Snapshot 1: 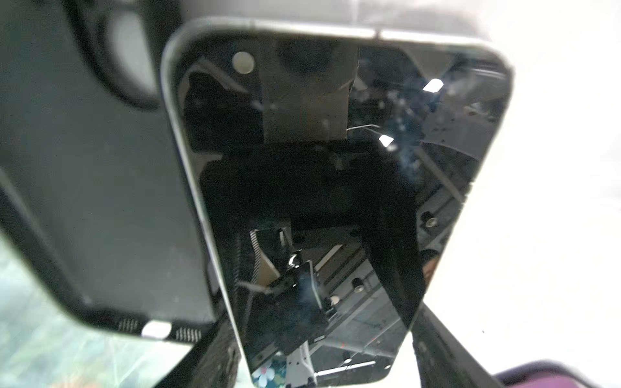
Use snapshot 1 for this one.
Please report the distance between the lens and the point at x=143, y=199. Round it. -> approx. 8 centimeters
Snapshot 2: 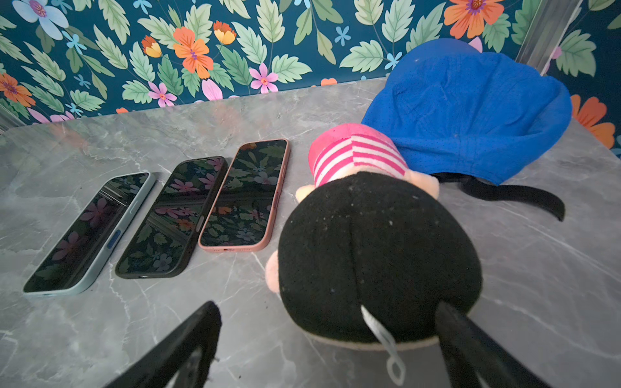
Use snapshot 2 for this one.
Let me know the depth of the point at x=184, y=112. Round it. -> approx. 44 centimeters
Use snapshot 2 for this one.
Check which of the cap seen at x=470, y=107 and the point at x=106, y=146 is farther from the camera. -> the point at x=106, y=146
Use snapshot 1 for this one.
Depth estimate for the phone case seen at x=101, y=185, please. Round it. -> approx. 7 centimeters
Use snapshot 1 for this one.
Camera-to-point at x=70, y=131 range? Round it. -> approx. 6 centimeters
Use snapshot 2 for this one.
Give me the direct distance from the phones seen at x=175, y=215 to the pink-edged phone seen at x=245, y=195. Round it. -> approx. 8 centimeters
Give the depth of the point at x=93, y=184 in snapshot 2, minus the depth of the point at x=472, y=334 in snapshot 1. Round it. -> 22 centimeters
